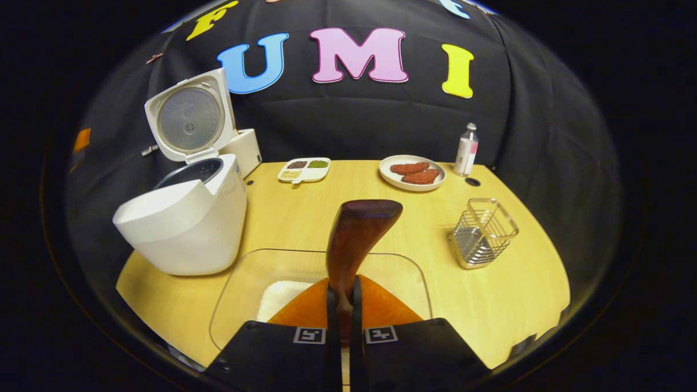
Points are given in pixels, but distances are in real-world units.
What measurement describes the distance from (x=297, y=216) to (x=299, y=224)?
2.9 cm

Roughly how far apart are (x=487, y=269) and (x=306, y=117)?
2.448 ft

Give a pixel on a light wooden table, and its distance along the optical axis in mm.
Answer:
[330, 209], 407 mm

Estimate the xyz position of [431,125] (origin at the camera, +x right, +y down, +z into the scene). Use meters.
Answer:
(0.333, -0.319, 0.641)

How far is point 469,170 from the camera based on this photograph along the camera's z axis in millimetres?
499

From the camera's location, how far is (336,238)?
95 millimetres

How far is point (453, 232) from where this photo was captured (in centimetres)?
30.2

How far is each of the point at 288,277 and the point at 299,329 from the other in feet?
0.713

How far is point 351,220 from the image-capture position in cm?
8.9

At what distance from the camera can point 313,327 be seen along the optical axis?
66 millimetres

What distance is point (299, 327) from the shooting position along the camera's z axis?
64 mm

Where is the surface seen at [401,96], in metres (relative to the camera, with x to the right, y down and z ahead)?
(0.201, -0.419, 0.577)

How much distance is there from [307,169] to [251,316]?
18.91 inches

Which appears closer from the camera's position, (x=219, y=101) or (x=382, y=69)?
(x=219, y=101)

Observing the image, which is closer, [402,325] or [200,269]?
[402,325]

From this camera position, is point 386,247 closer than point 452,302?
No

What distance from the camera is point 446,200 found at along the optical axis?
415 mm

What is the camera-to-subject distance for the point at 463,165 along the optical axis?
496 millimetres
